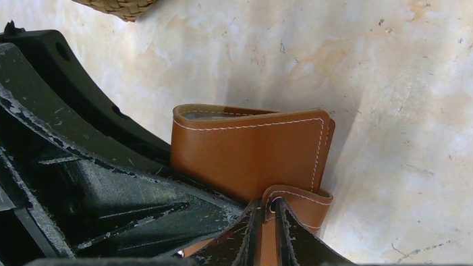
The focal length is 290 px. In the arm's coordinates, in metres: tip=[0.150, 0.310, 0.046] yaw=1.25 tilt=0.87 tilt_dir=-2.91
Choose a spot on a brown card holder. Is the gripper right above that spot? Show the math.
Brown card holder: at (252, 151)
Going straight down, the gripper lands at: (269, 204)
Error right in the picture ≈ 0.002 m
Error up in the picture ≈ 0.029 m
Picture right, in the arm's axes = (cos(yaw), sin(yaw)) = (cos(1.25), sin(1.25)) = (0.315, 0.949)
Picture up, in the arm's axes = (-sin(yaw), cos(yaw)) = (-0.949, 0.315)
Move = error right × picture right + error up × picture up = 0.002 × (0.315, 0.949) + 0.029 × (-0.949, 0.315) = (-0.027, 0.011) m
New position = tip + move = (0.150, 0.310) + (-0.027, 0.011) = (0.123, 0.321) m
Distance to move = √((-0.027)² + 0.011²) = 0.029 m
Lined up (within 0.02 m)? 0.029 ≥ 0.02, so no
